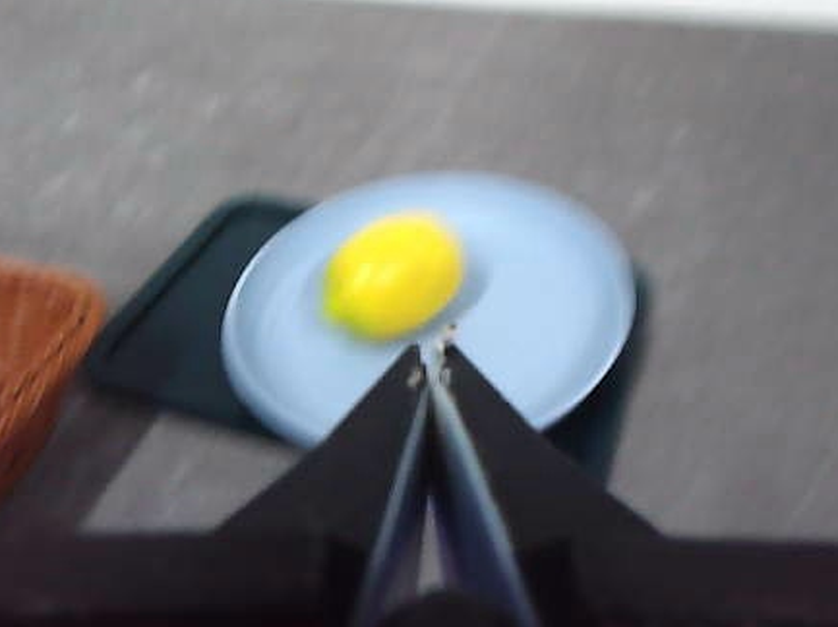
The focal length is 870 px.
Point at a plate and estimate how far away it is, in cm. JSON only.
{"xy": [552, 298], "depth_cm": 45.1}
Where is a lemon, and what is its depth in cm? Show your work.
Pixel: (391, 275)
Opposite edges: (342, 326), (444, 225)
Span in the image = sqrt((444 - 342)**2 + (326 - 225)**2) = 144 px
True span ~ 7.1 cm
Depth = focal length * true span / span in the image = 870 * 7.1 / 144 = 42.9 cm
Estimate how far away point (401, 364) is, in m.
0.121
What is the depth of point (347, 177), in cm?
58.1
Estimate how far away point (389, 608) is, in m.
0.085
